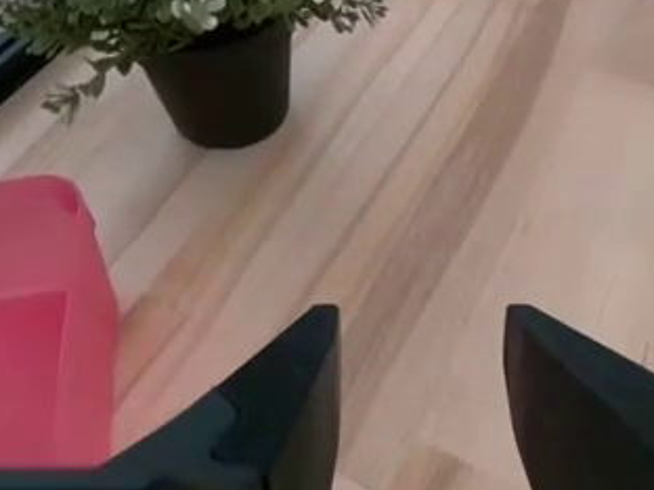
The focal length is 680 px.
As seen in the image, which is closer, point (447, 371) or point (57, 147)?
point (447, 371)

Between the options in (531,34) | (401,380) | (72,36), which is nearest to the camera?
(72,36)

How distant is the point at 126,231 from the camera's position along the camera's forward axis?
1.110ft

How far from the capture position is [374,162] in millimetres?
353

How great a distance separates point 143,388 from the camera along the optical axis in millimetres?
290

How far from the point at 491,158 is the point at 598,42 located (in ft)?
0.387

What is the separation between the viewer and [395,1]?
43.1 centimetres

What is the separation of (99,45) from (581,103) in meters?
0.251

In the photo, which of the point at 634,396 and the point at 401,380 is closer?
the point at 634,396

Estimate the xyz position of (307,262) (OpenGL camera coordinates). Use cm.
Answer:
(-0.9, -0.8, -32.0)

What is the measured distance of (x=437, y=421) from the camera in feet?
0.891

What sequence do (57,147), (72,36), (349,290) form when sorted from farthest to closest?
(57,147) > (349,290) > (72,36)

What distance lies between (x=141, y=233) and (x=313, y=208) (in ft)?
0.278

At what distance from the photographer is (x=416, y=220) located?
32.9 centimetres

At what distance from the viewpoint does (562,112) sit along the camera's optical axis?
1.197 ft

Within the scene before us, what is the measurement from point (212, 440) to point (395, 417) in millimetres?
218

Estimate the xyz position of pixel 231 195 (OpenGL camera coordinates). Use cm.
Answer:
(-4.8, 2.5, -34.6)

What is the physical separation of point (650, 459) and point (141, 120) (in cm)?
35.9

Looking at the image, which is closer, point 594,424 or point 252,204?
point 594,424

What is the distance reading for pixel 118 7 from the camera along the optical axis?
9.46 inches

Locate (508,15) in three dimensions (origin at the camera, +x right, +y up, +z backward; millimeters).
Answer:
(114, 144, -416)

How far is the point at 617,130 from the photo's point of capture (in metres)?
0.354

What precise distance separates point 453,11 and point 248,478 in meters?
0.409
